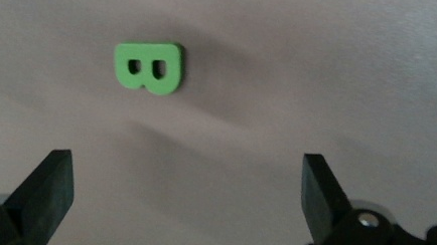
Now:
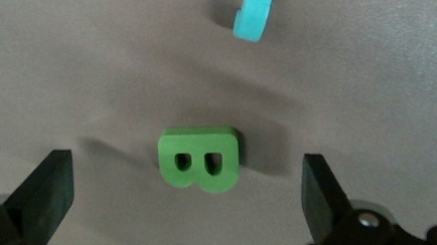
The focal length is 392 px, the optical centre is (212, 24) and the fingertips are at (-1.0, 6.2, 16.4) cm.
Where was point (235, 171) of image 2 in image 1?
[177, 76]
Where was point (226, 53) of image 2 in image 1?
out of view
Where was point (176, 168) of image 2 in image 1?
[129, 72]
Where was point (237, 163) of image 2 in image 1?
[178, 69]
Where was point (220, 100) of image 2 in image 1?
[166, 18]
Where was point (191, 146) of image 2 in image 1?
[141, 53]
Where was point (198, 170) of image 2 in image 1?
[146, 74]
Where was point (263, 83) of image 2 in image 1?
[203, 5]
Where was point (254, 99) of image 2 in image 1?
[196, 20]
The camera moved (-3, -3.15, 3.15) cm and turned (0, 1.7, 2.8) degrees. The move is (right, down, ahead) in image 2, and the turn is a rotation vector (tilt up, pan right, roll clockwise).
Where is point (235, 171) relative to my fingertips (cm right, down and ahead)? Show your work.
In image 1: (177, 76)
Lens distortion: small
Corrected for the turn = (177, 76) rotated by (0, -1.7, -2.8) degrees = (168, 78)
Disparity in y = 78 - 171 = -93 px
Pixels from centre = 78 - 24 = 54 px
Depth = (focal length * move down - pixels from centre * move ahead) / disparity = (392 * (-3.15) - 54 * 3.15) / (-93) = (-1234.8 - 170.1) / (-93) = -1404.9 / (-93) = 15.1 cm
Right of the camera = (x - centre x) * depth / focal length = (235 - 212) * 15.1 / 392 = 0.9 cm
Down from the camera = (y - centre y) * depth / focal length = (171 - 24) * 15.1 / 392 = 5.7 cm
Offset = (right, down, depth) - fingertips = (0.9, 5.7, 15.1) - (-1.0, 6.2, 16.4) = (1.9, -0.5, -1.3) cm
Between the fingers? yes
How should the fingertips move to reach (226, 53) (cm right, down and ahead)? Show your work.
In image 1: out of view, so can't triangulate
Depth: about 15.2 cm
Right of the camera = (x - centre x) * depth / focal length = (226 - 212) * 15.2 / 392 = 0.5 cm
Down from the camera = (y - centre y) * depth / focal length = (53 - 24) * 15.2 / 392 = 1.1 cm
Offset = (right, down, depth) - fingertips = (0.5, 1.1, 15.2) - (-1.0, 6.2, 16.4) = (1.5, -5.1, -1.2) cm
Between the fingers? no
